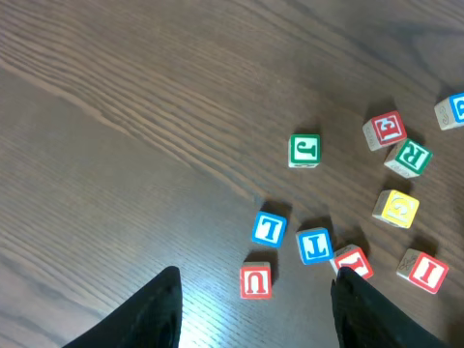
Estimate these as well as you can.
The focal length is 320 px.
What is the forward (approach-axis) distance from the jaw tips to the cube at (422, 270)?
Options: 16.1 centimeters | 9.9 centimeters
16.1 centimeters

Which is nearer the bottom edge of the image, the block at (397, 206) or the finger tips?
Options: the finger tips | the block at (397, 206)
the finger tips

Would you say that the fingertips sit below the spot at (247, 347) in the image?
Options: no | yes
no

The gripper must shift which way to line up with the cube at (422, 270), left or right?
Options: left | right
right

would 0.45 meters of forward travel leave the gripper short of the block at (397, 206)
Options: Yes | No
No

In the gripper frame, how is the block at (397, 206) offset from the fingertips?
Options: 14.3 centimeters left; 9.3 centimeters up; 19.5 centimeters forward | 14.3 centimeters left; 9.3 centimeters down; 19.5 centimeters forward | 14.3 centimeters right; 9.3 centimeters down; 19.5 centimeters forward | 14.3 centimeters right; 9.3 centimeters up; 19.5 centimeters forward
14.3 centimeters right; 9.3 centimeters down; 19.5 centimeters forward

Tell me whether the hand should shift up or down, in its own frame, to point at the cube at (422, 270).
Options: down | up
down

